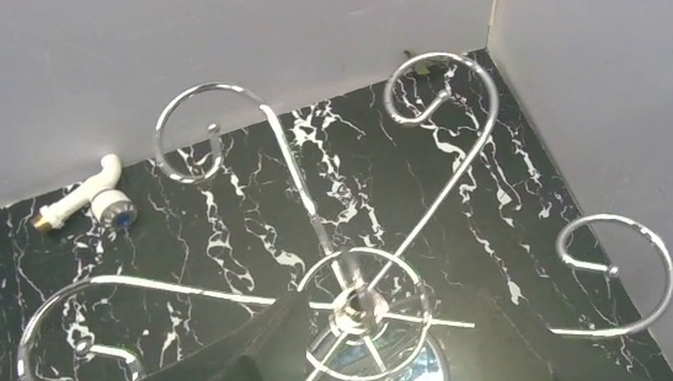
Question: Between pixel (69, 214) and pixel (633, 65), which is nearer the lens?
Answer: pixel (633, 65)

Question: Estimate the true distance between pixel (110, 343) and pixel (351, 374). (Unit: meters) Leave out the unit.
Answer: 0.245

Question: What's the 3D distance pixel (69, 214) to pixel (352, 89)? (Unit: meters) Leave out the unit.
Answer: 0.344

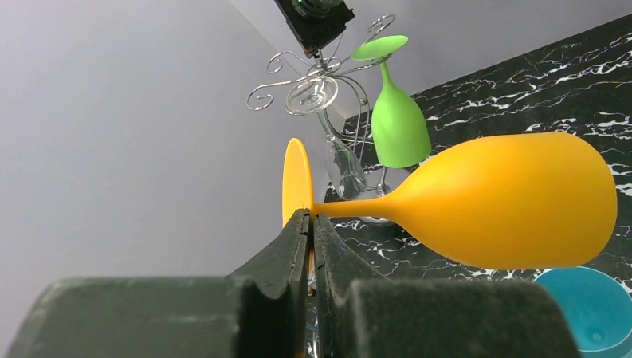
Question: Between pixel (416, 251) and pixel (526, 151), which is nearer the lens?
Answer: pixel (526, 151)

Question: Estimate the true distance between pixel (37, 172) and pixel (526, 151). (Unit: meters) Leave out the unit.
Answer: 0.620

Question: What's the 3D distance pixel (425, 214) to pixel (348, 123)? (Unit: meters) Leave out the unit.
Answer: 0.904

